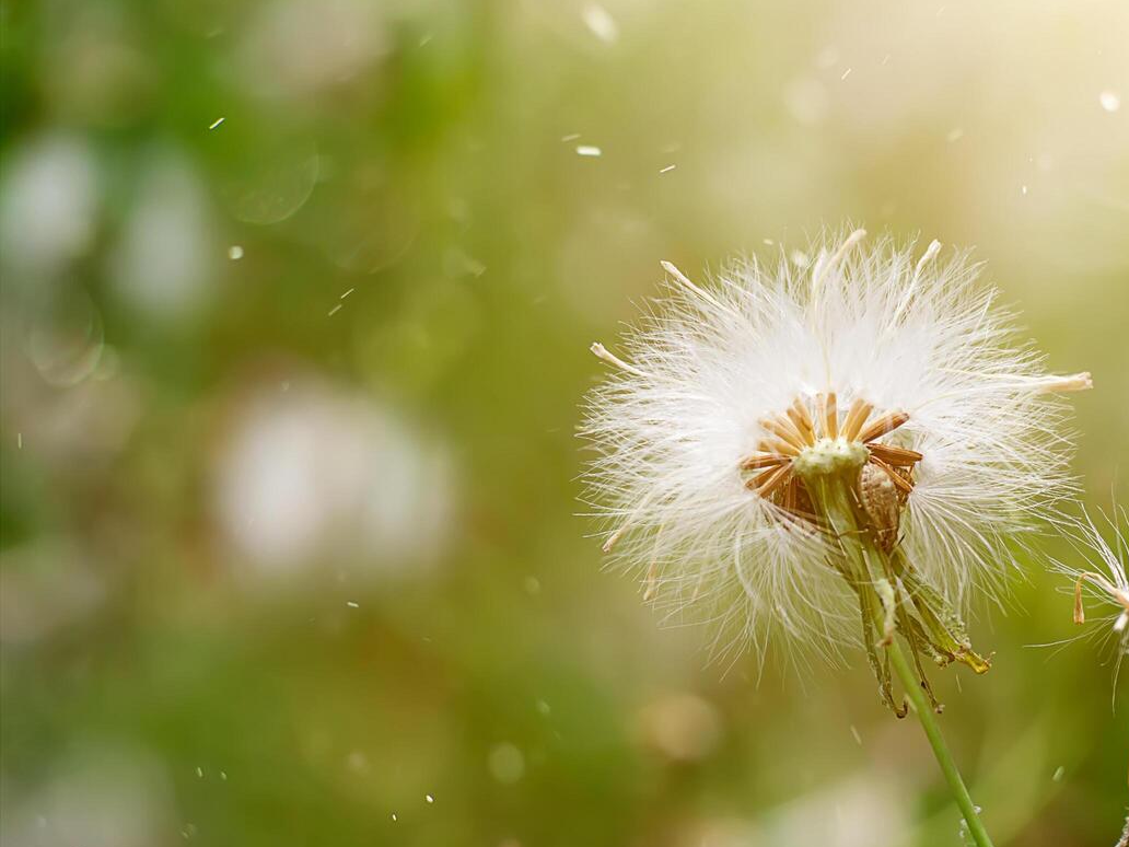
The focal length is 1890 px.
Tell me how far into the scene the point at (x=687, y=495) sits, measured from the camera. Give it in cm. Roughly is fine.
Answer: I'd say 9 cm.
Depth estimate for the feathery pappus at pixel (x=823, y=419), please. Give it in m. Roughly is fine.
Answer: Approximately 0.09 m.
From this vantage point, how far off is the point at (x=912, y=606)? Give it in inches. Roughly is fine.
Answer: 3 in, roughly.
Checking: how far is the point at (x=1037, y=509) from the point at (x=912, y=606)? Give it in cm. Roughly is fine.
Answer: Close to 1 cm.
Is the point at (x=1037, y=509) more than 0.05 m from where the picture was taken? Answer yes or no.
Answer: Yes.
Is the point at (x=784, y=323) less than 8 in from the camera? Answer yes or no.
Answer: Yes.
